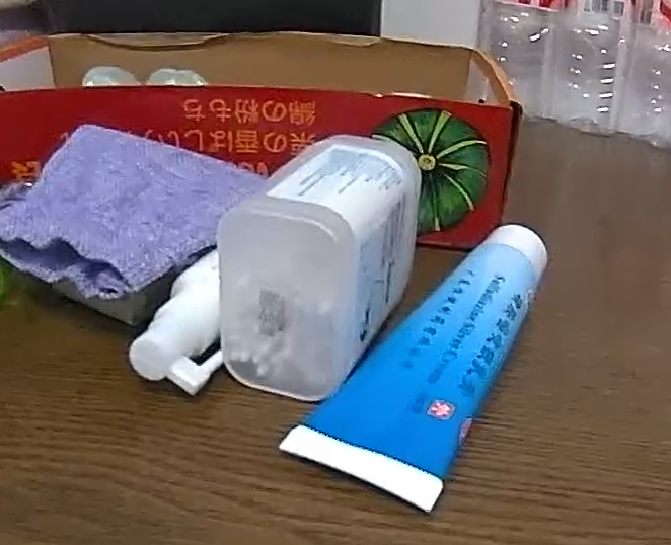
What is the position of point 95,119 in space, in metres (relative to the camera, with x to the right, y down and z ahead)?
(-0.104, -0.072, 0.322)

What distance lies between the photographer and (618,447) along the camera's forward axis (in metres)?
0.216

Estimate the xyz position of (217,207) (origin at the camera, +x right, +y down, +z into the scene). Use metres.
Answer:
(-0.042, -0.024, 0.272)

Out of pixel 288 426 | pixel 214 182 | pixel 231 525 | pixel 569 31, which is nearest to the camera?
pixel 231 525

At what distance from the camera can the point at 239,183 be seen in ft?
0.953

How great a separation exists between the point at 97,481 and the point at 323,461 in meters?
0.060

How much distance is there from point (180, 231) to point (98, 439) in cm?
8.2

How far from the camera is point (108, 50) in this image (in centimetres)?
52.6

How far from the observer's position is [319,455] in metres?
0.193

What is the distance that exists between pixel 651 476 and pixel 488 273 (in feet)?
0.298

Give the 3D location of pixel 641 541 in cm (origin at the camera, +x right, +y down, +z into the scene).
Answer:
(8.2, 6.7, 17.9)

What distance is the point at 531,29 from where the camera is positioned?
597mm

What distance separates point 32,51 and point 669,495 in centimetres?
49.3

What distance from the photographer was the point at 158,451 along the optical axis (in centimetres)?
19.9

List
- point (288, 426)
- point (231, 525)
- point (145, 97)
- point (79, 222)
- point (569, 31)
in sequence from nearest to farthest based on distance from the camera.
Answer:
point (231, 525)
point (288, 426)
point (79, 222)
point (145, 97)
point (569, 31)

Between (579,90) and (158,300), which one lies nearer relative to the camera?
(158,300)

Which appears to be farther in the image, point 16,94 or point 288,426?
point 16,94

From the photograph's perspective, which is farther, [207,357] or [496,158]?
[496,158]

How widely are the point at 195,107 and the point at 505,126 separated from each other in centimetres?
13.1

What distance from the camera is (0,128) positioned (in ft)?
1.063

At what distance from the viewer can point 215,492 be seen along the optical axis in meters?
0.185

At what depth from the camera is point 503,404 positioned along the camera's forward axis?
0.758 feet

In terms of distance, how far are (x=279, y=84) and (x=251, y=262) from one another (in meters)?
0.340
